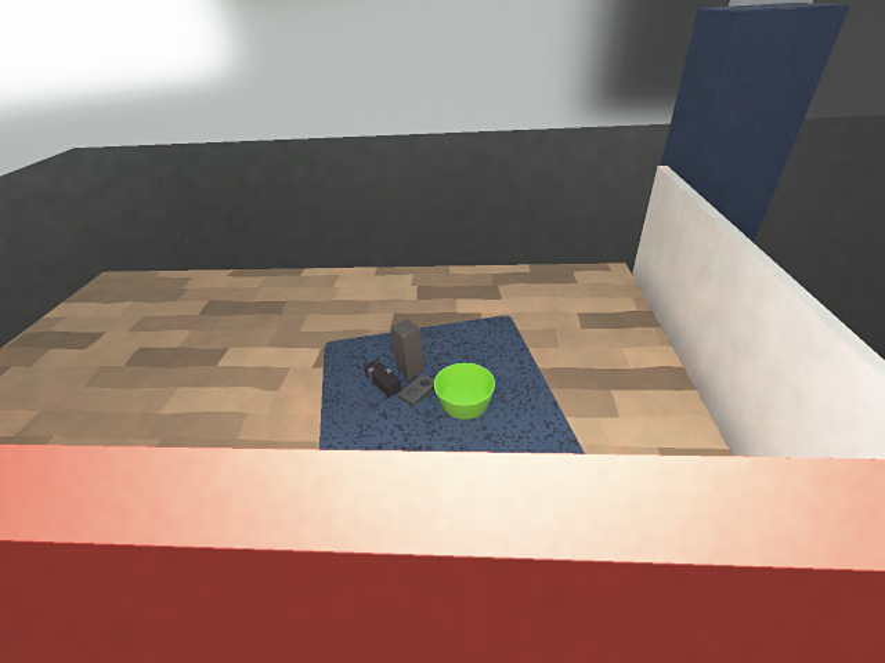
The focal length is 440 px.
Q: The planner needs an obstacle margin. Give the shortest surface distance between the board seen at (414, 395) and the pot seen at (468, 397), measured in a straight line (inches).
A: Approx. 0.8 in.
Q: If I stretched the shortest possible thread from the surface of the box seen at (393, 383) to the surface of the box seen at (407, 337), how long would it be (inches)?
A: Approx. 1.0 in.
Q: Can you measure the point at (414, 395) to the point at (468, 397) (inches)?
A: Approx. 3.8 in.
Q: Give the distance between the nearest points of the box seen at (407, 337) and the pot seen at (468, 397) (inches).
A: Approx. 2.3 in.
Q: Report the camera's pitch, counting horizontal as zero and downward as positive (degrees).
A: Approx. 37 degrees.
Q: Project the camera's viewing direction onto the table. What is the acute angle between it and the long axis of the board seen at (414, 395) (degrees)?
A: Approx. 42 degrees.
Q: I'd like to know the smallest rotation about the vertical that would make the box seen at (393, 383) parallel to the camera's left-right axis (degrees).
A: Approx. 50 degrees.
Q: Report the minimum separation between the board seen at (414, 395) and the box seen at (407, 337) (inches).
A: Approx. 0.4 in.
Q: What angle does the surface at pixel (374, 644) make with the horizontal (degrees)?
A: Approx. 90 degrees.
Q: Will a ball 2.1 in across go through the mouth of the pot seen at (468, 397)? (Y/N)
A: Y.
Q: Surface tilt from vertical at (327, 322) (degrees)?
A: Approx. 90 degrees.
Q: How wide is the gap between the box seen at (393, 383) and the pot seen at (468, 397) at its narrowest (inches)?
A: Approx. 2.7 in.
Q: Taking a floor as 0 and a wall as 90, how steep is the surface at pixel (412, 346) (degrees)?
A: Approx. 90 degrees.
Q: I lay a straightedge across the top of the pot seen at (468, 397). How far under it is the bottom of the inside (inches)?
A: Approx. 1.4 in.
